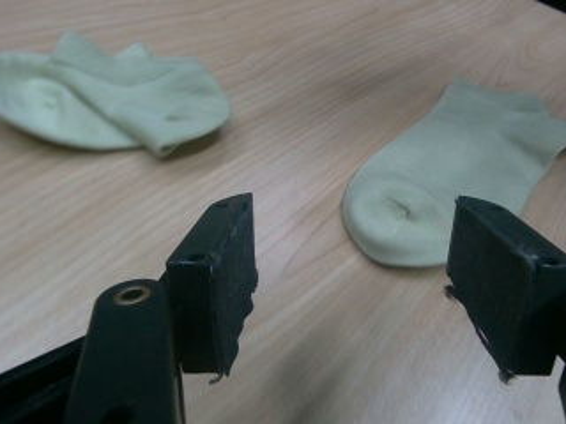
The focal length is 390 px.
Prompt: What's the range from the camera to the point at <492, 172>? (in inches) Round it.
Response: 8 inches

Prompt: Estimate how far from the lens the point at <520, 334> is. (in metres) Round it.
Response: 0.07 metres

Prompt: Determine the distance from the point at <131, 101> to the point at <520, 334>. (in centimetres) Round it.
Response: 19 centimetres

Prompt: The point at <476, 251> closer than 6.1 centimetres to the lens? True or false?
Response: false

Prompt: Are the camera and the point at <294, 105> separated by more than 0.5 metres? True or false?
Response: false

